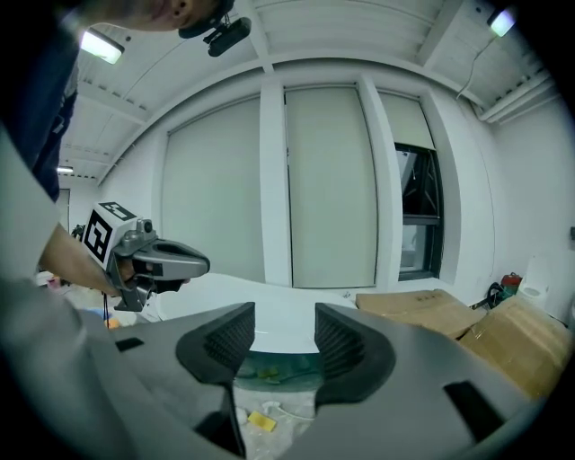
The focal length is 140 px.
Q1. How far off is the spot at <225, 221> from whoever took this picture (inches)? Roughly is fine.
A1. 50

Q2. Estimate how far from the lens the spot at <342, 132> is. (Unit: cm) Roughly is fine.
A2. 104

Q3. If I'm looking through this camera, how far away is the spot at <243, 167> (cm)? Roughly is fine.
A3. 118

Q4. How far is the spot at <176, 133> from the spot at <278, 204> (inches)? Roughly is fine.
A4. 75

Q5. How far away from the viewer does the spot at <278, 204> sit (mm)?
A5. 1035

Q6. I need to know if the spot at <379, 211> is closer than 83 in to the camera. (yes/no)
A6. yes

